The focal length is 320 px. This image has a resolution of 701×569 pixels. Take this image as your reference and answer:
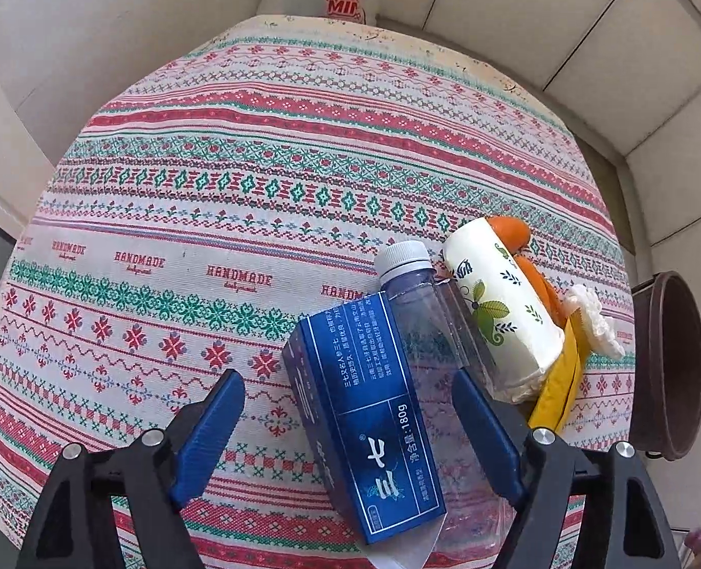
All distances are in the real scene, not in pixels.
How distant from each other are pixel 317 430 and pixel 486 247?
122 mm

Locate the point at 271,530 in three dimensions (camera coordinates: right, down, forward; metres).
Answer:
(-0.047, 0.147, 0.141)

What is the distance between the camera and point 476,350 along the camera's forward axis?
0.144 m

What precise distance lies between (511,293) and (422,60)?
32.3 cm

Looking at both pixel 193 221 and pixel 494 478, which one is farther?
pixel 193 221

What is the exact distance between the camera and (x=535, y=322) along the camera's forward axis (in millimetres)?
133

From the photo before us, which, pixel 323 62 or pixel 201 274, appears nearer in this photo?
pixel 201 274

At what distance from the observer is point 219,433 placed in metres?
0.080

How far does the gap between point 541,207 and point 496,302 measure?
18.5 centimetres

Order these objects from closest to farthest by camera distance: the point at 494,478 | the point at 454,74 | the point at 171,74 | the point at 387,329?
the point at 494,478
the point at 387,329
the point at 171,74
the point at 454,74

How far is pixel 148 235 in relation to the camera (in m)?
0.180

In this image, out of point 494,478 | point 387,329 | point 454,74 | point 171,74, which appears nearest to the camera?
point 494,478

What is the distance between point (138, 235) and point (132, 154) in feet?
0.288

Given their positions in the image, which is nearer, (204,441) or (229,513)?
(204,441)

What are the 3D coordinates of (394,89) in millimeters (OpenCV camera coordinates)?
(44, -197, 272)

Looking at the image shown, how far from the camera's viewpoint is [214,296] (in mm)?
180

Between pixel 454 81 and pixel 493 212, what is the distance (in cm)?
19.0

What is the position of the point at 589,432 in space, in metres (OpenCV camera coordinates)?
(0.214, 0.130, 0.197)

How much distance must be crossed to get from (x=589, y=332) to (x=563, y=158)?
246 mm

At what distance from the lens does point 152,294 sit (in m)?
0.172

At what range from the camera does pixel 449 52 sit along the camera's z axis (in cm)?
33.1

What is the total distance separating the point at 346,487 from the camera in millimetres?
113

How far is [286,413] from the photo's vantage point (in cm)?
16.8
